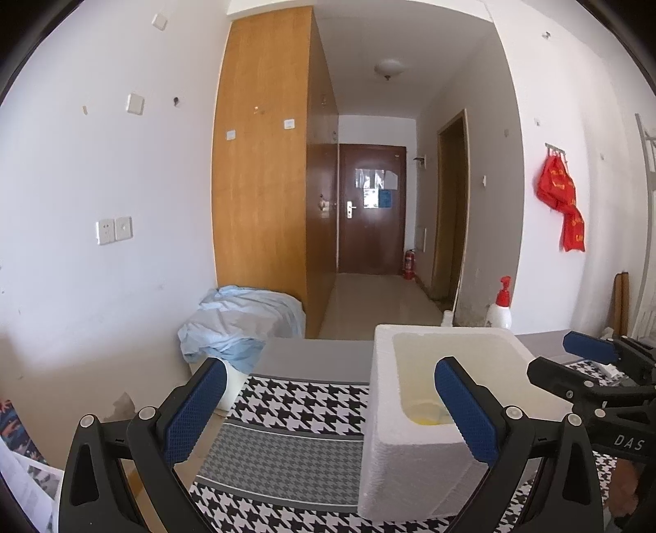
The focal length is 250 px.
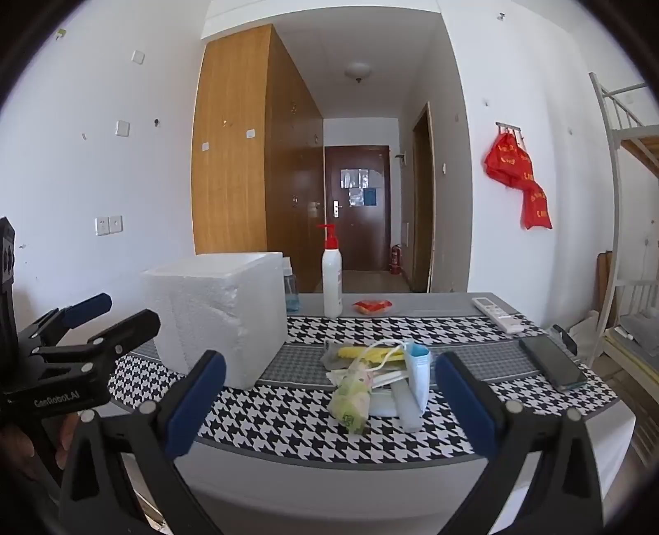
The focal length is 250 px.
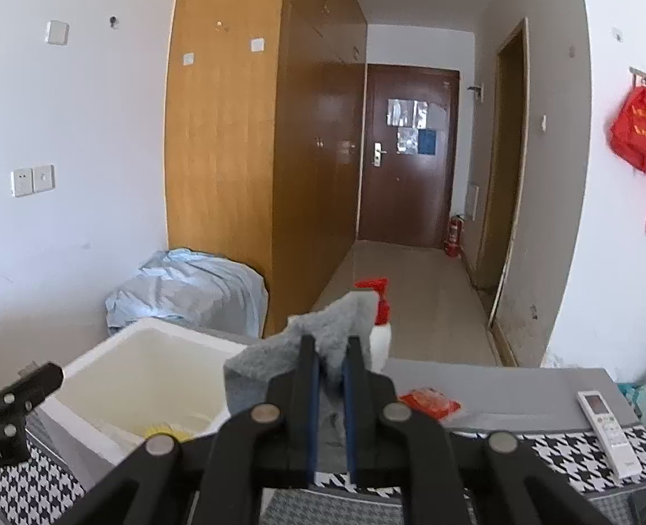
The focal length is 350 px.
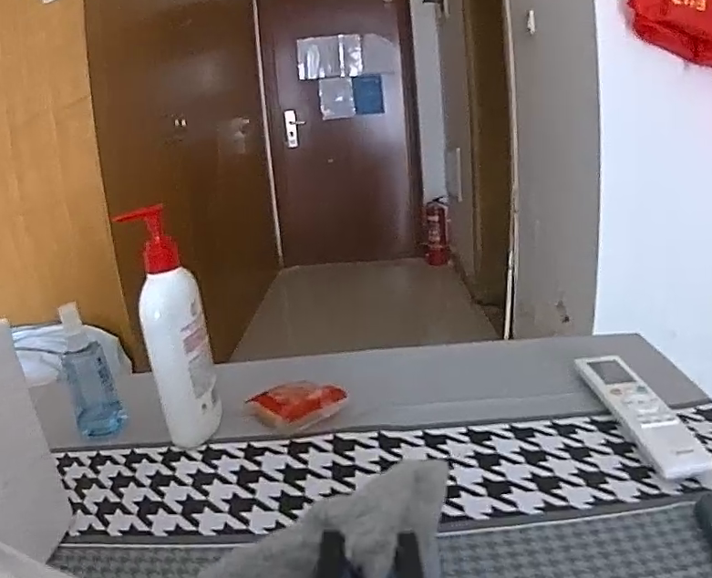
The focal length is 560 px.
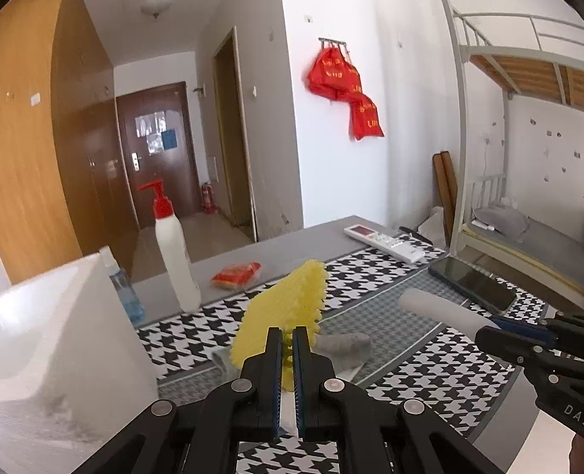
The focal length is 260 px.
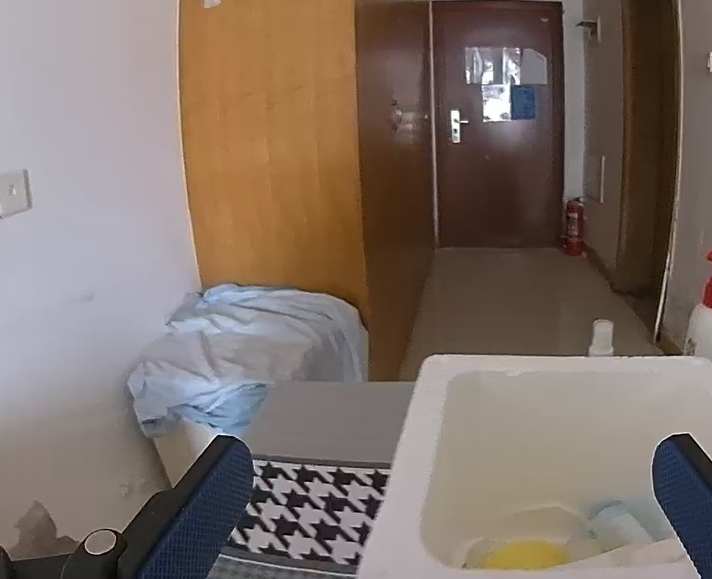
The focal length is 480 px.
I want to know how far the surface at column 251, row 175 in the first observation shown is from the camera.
1.3 meters

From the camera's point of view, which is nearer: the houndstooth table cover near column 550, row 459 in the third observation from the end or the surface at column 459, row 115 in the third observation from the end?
The houndstooth table cover near column 550, row 459 in the third observation from the end

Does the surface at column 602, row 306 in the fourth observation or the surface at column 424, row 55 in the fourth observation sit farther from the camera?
The surface at column 424, row 55 in the fourth observation

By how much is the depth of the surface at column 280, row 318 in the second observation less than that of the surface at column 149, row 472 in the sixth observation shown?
0.8 meters

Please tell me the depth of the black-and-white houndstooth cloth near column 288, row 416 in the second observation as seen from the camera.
0.3 meters

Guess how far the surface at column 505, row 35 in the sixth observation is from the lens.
3.3 meters

